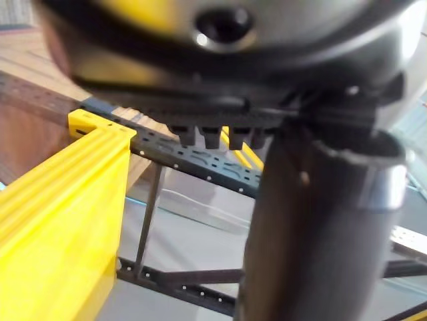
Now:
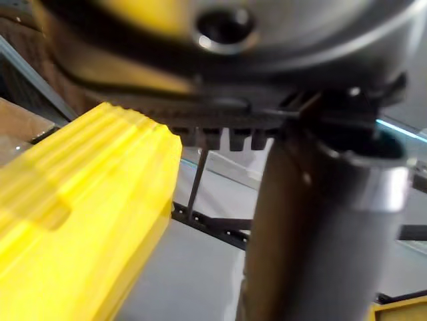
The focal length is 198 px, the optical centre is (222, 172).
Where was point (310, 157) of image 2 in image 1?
on the gripper
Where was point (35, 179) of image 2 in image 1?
out of view
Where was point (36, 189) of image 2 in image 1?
out of view
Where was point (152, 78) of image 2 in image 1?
moved
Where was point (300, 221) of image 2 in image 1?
on the gripper
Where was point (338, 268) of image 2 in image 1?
on the gripper
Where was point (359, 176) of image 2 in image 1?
on the gripper
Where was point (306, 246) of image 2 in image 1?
on the gripper
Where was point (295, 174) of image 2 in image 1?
on the gripper
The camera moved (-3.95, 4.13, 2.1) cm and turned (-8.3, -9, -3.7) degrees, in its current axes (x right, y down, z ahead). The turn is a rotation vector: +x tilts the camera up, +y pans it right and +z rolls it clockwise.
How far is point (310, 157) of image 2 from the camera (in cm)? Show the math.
In image 1: it moves with the camera, so can't triangulate
Depth by eye ≈ 4.3 cm
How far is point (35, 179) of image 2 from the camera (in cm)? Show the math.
In image 1: out of view, so can't triangulate
Depth by eye ≈ 13.9 cm
